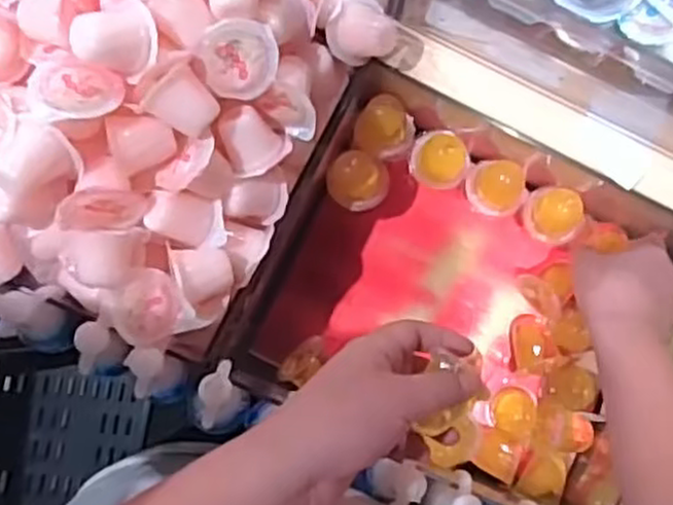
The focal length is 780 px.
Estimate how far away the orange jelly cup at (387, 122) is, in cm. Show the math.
Edge pixels: (384, 92), (384, 160)
Actual size ≈ 5.3 cm
Apparent size = 160 - 92 = 68 px
Distance from the camera = focal length × actual size / apparent size = 780 × 5.3 / 68 = 60.8 cm
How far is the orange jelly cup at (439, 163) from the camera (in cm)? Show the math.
Edge pixels: (409, 159), (470, 159)
Actual size ≈ 4.7 cm
Apparent size = 470 - 409 = 61 px
Distance from the camera = focal length × actual size / apparent size = 780 × 4.7 / 61 = 60.1 cm
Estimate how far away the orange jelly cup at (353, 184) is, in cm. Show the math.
Edge pixels: (325, 180), (389, 180)
Actual size ≈ 4.9 cm
Apparent size = 389 - 325 = 64 px
Distance from the camera = focal length × actual size / apparent size = 780 × 4.9 / 64 = 59.7 cm
